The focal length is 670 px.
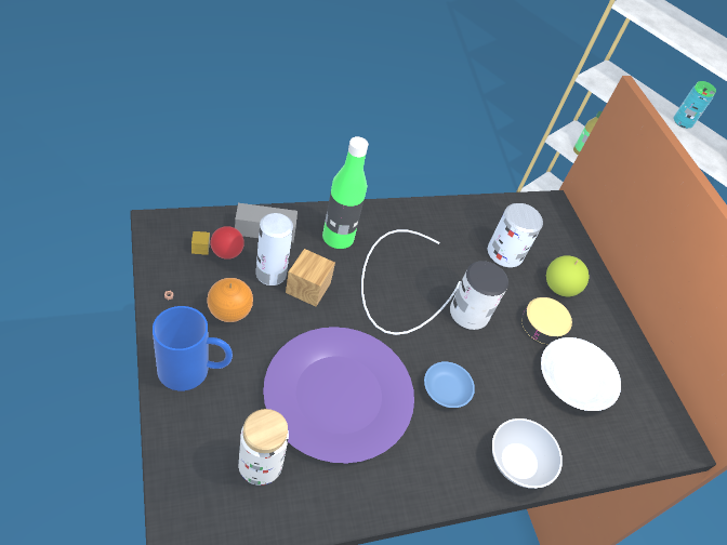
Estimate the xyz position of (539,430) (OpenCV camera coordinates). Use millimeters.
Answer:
(276, 249, 1051)

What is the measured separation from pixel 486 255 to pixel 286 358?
0.463 metres

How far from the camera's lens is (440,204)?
1.374 meters

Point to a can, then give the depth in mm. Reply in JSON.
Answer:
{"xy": [274, 248], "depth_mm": 1091}

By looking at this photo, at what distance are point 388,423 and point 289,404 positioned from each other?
0.155m

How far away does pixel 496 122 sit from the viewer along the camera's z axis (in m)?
2.763

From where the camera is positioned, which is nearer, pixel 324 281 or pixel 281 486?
pixel 281 486

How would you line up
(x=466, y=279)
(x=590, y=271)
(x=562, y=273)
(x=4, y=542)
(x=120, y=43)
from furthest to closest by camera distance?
(x=120, y=43) > (x=4, y=542) > (x=590, y=271) > (x=562, y=273) > (x=466, y=279)

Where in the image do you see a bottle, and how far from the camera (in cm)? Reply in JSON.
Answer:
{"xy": [346, 198], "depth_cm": 115.0}

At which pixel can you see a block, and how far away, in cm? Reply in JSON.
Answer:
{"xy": [200, 242], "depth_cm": 116.9}

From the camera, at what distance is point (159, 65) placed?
260.5cm

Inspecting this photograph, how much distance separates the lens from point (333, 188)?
1.157m

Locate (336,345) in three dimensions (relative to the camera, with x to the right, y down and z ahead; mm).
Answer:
(-43, 120, 1108)

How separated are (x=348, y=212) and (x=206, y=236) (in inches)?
9.89

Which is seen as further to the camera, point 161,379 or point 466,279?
point 466,279

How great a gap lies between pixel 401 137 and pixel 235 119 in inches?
24.73

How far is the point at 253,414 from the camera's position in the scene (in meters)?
0.888

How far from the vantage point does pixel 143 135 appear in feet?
7.718

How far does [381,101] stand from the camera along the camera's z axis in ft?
8.906

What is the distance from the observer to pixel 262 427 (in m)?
0.878
